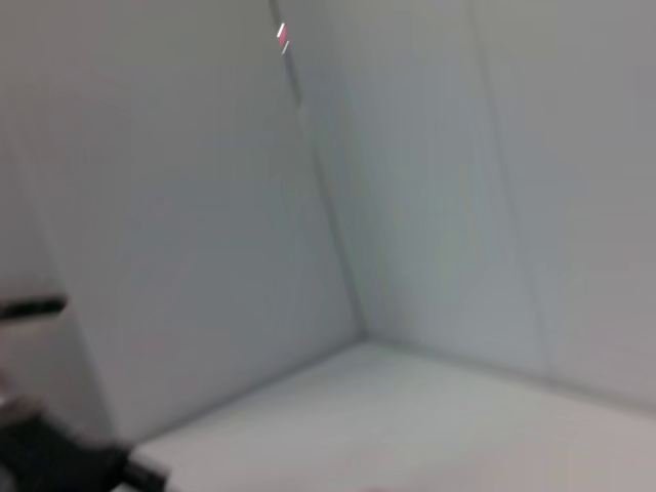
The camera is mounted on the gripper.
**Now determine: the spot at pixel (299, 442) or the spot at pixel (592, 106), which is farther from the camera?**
the spot at pixel (299, 442)

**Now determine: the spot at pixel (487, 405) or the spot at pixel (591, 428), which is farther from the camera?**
the spot at pixel (487, 405)

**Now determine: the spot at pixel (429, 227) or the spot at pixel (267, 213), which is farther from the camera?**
the spot at pixel (267, 213)

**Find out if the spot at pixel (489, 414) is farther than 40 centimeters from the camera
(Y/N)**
Y

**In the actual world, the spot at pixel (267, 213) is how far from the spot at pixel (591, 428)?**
around 54.4 centimeters

